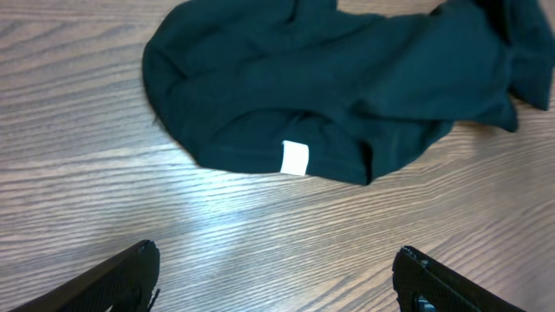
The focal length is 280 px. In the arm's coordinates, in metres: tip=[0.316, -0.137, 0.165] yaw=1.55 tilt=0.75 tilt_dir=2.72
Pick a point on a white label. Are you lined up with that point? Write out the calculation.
White label: at (296, 150)
Spot straight below the gripper: (211, 232)
Offset right in the image ~ 0.081 m
Offset up in the image ~ 0.083 m
Image right, in the arm's axes = (cos(yaw), sin(yaw)) = (cos(1.55), sin(1.55)) = (0.021, 1.000)
Image up, in the arm's axes = (-sin(yaw), cos(yaw)) = (-1.000, 0.021)
Move = offset right * image right + offset up * image up = 0.081 * (0.021, 1.000) + 0.083 * (-1.000, 0.021) = (-0.081, 0.083) m
Target = tip + move = (0.316, -0.137) + (-0.081, 0.083) = (0.235, -0.054) m
Length of the move = sqrt((-0.081)**2 + 0.083**2) = 0.116 m
Lined up (within 0.02 m)? 0.116 >= 0.02, so no
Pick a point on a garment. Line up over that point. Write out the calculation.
Garment: at (270, 72)
Spot straight below the gripper: (211, 232)
Offset right in the image ~ 0.050 m
Offset up in the image ~ 0.162 m
Image right, in the arm's axes = (cos(yaw), sin(yaw)) = (cos(1.55), sin(1.55)) = (0.021, 1.000)
Image up, in the arm's axes = (-sin(yaw), cos(yaw)) = (-1.000, 0.021)
Move = offset right * image right + offset up * image up = 0.050 * (0.021, 1.000) + 0.162 * (-1.000, 0.021) = (-0.161, 0.053) m
Target = tip + move = (0.316, -0.137) + (-0.161, 0.053) = (0.155, -0.084) m
Length of the move = sqrt((-0.161)**2 + 0.053**2) = 0.169 m
Lined up already (within 0.02 m)? 0.169 >= 0.02, so no
